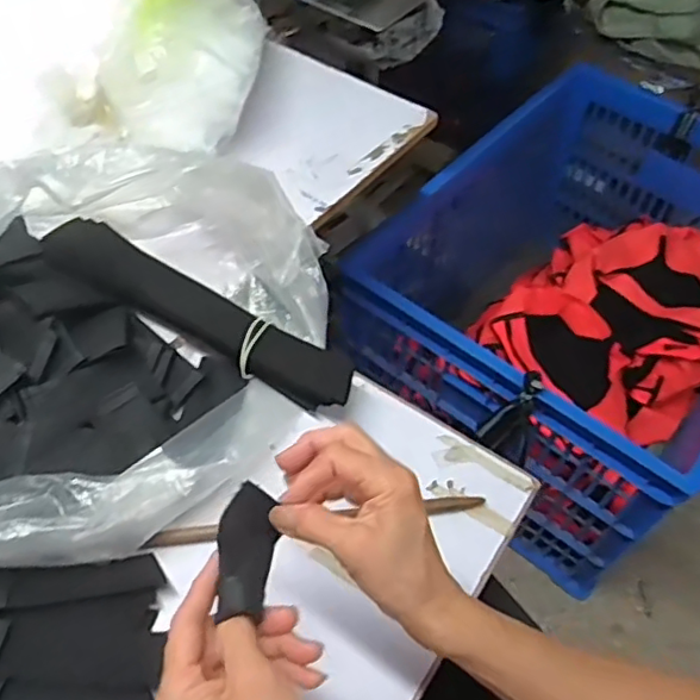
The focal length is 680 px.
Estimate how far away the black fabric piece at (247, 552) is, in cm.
39.1
